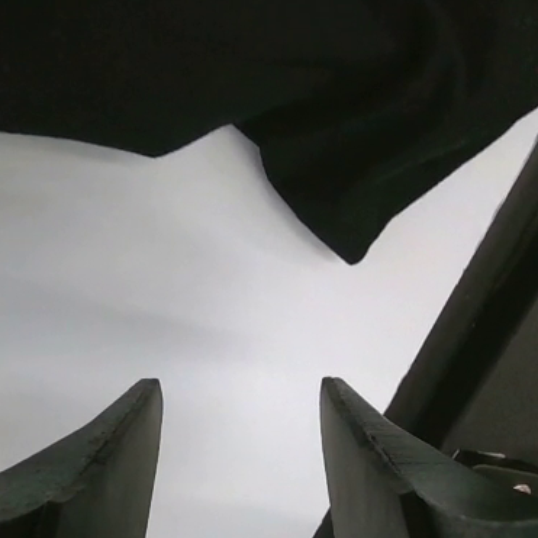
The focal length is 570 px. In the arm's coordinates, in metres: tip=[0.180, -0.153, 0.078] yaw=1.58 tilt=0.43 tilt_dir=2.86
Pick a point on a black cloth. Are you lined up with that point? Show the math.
Black cloth: at (367, 81)
Where the gripper would land: (215, 285)
Gap right in the picture: about 0.049 m
Gap up in the picture: about 0.071 m
Picture right, in the arm's axes = (cos(yaw), sin(yaw)) = (cos(1.58), sin(1.58)) = (-0.009, 1.000)
Picture up, in the arm's axes = (-sin(yaw), cos(yaw)) = (-1.000, -0.009)
Move = gap right * picture right + gap up * picture up = 0.049 * (-0.009, 1.000) + 0.071 * (-1.000, -0.009) = (-0.071, 0.048) m
Goal = tip + move = (0.180, -0.153) + (-0.071, 0.048) = (0.109, -0.105) m
Length of the move = sqrt((-0.071)^2 + 0.048^2) = 0.086 m
Lined up (within 0.02 m)? 0.086 >= 0.02, so no
